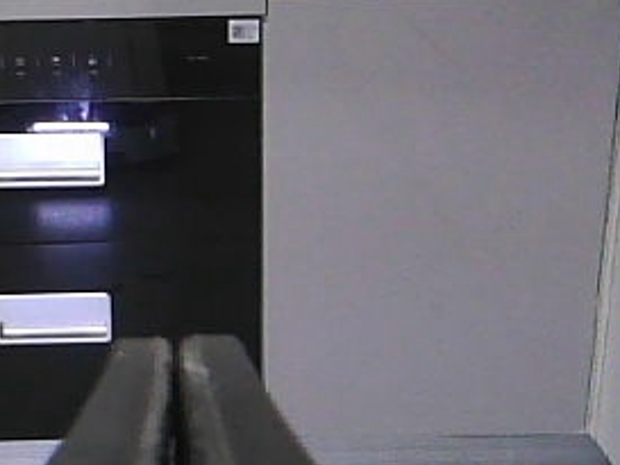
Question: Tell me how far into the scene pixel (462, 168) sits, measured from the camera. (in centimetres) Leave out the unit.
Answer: 154.6

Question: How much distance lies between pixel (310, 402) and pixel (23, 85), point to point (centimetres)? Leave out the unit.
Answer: 61.9

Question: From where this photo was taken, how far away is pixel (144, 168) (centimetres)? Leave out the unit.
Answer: 150.6

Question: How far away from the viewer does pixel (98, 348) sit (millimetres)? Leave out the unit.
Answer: 1608

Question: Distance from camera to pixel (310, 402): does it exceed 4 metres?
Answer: No

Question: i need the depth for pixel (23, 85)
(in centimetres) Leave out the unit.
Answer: 144.2

